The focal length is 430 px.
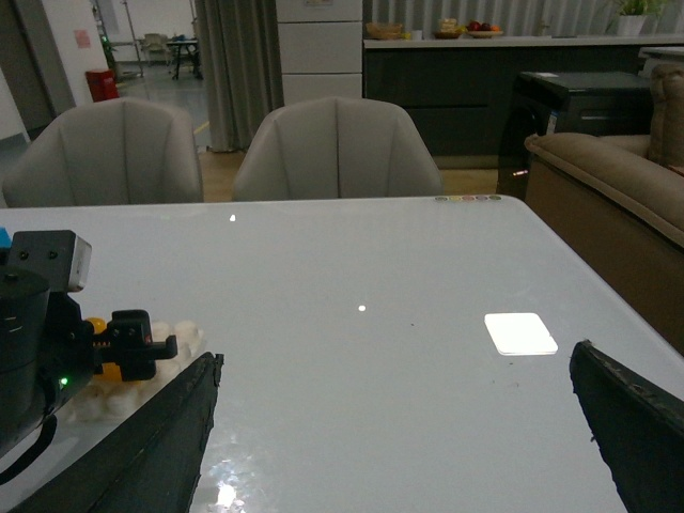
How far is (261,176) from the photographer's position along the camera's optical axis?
3.026ft

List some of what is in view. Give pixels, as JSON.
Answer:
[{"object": "yellow block", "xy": [97, 324]}]

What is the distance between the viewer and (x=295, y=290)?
60.2 centimetres

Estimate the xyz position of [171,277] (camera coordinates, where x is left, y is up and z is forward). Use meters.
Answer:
(0.256, -0.023, 0.636)

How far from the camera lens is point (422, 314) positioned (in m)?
0.549

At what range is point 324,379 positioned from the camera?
0.451m

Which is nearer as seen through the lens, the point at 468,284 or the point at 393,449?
the point at 393,449

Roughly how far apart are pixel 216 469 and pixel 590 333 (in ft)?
1.454

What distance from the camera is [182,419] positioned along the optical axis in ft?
0.267

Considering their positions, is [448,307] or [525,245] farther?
[525,245]

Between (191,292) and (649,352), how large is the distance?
1.900ft

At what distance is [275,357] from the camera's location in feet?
1.579

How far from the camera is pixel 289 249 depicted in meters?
0.706

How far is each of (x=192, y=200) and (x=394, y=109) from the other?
19.48 inches

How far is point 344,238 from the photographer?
2.423ft

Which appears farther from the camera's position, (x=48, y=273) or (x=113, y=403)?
(x=113, y=403)

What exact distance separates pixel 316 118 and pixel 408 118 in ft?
0.677

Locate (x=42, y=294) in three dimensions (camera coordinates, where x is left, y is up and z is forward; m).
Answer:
(0.153, -0.017, 0.215)
